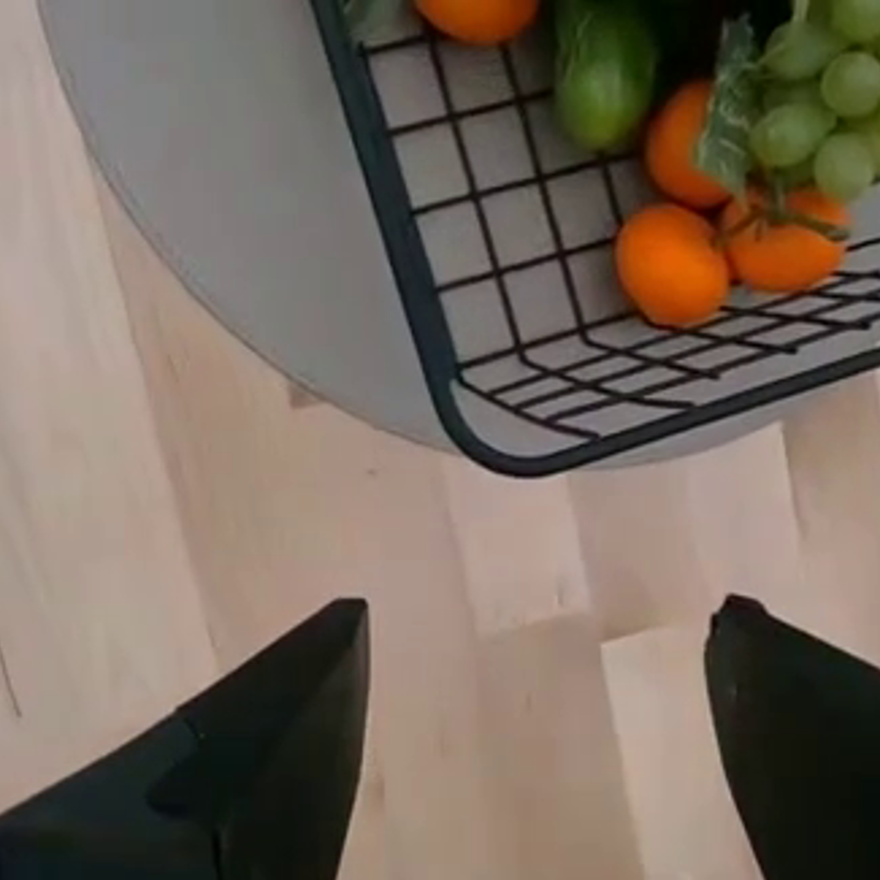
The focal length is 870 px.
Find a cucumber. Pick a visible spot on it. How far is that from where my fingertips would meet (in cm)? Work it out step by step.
Where the fingertips would meet: pixel (554, 633), depth ~ 10.9 cm
Cucumber: pixel (602, 63), depth ~ 28.6 cm
Ahead = object depth - fingertip depth = 28.6 - 10.9 = 17.7 cm
Right of the fingertips ~ 3.3 cm
Down from the fingertips ~ -15.8 cm
Straight-line distance = sqrt(ahead**2 + right**2 + down**2) = sqrt(17.7**2 + 3.3**2 + (-15.8)**2) = 24.0 cm
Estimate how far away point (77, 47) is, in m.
0.285
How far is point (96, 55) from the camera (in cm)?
28.6
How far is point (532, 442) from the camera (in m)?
0.329
